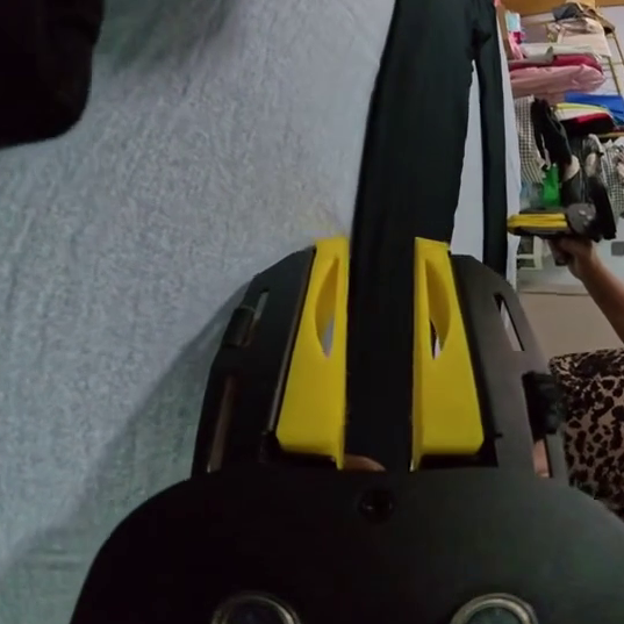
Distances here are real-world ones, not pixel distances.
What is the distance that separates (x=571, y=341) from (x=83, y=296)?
309.3 cm

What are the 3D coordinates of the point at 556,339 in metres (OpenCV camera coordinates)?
(2.066, 0.329, 2.320)

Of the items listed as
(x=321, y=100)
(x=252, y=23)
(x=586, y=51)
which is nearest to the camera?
(x=252, y=23)

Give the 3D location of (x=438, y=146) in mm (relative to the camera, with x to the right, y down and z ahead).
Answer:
(150, -197, 339)

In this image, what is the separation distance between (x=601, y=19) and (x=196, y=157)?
14.537 ft

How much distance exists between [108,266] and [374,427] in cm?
25.3

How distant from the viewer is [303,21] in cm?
16.6

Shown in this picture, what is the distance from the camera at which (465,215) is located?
45.7 cm

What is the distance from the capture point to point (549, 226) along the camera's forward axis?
0.626 meters

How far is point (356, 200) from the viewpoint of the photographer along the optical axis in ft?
0.789

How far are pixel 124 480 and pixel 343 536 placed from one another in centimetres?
12.9

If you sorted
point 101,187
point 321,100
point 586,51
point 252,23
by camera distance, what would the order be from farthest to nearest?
point 586,51 → point 321,100 → point 252,23 → point 101,187

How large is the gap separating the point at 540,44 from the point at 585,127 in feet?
3.296

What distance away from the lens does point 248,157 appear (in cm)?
16.1

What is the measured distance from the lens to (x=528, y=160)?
169.3 cm

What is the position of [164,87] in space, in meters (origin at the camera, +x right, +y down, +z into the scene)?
(-0.072, -0.095, 0.118)

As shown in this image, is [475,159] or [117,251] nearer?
[117,251]

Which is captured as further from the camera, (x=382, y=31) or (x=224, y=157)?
(x=382, y=31)

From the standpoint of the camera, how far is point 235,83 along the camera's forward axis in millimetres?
144

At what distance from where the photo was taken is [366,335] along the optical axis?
0.270 metres

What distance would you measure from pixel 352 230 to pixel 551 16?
468.3 centimetres

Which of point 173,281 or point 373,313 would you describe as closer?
point 173,281

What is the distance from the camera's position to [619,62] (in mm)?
1663
